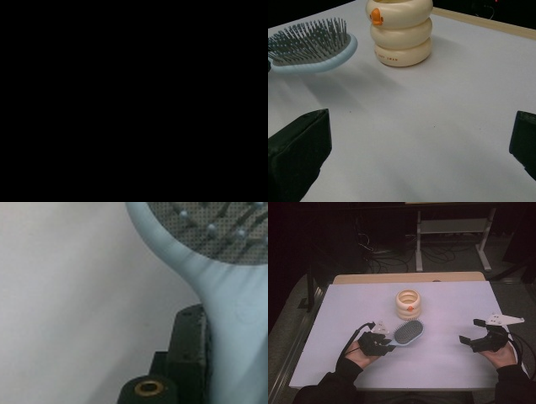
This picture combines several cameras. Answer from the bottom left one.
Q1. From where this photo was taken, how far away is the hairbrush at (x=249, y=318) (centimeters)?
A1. Looks like 7.8 centimeters.

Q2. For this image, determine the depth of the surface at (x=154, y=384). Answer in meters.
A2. Estimated at 0.068 meters.

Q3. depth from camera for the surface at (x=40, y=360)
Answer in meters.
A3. I'd say 0.171 meters.

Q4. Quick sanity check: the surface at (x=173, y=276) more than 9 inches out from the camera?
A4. no

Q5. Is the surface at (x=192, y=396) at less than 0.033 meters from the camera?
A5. no

